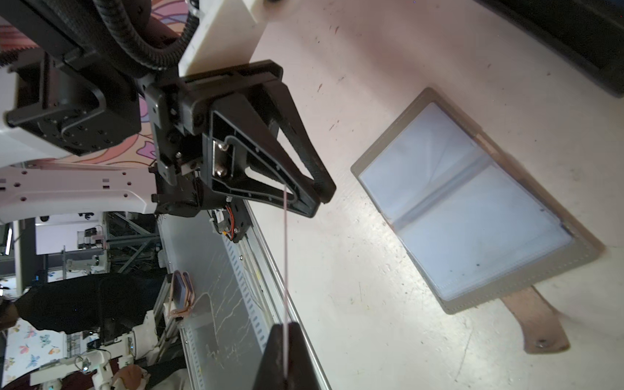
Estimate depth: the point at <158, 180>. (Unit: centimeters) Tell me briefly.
Looking through the camera, the point at <158, 180> is about 37.9 cm away.
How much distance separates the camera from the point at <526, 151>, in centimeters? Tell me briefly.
Measured from the camera, the point at <526, 151> is 19.2 cm away.
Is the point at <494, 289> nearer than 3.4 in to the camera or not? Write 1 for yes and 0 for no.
0
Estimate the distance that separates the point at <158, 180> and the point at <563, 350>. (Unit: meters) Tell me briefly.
The Euclidean distance from the point at <158, 180> to the point at <563, 350> measures 0.465 m.
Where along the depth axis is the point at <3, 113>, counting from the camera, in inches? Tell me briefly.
The depth of the point at <3, 113> is 6.4 in.
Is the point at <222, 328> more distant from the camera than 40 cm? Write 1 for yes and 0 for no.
1
